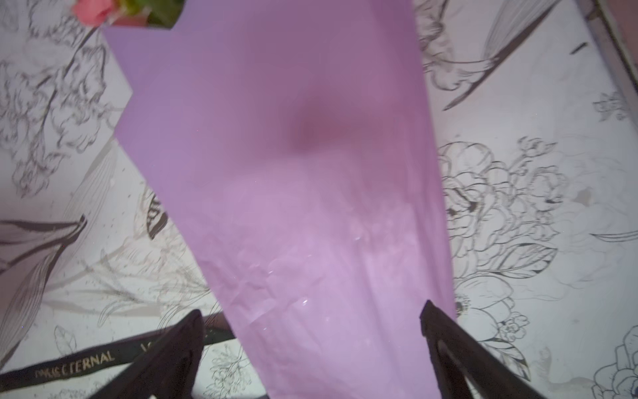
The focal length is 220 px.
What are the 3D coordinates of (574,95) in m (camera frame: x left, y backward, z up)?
(-0.192, -0.165, 0.068)

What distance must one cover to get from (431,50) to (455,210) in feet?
0.396

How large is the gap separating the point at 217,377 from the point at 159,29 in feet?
1.009

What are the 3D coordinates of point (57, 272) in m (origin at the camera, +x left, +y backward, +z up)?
(0.285, -0.250, -0.082)

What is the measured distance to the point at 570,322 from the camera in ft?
0.586

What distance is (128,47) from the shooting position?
0.185m

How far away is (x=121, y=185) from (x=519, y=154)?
35.8 cm

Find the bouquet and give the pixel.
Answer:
(293, 173)

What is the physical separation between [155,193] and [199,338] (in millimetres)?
176

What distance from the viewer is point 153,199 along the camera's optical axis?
0.224m

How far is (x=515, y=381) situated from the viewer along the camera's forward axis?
0.060 m

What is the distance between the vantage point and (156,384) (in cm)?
6.8

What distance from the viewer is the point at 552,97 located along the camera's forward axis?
0.547ft

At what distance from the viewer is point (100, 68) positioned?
0.721 ft

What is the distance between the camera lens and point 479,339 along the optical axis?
190mm

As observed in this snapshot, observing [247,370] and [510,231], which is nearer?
[510,231]

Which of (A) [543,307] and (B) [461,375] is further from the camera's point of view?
(A) [543,307]

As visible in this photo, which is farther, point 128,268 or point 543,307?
point 128,268
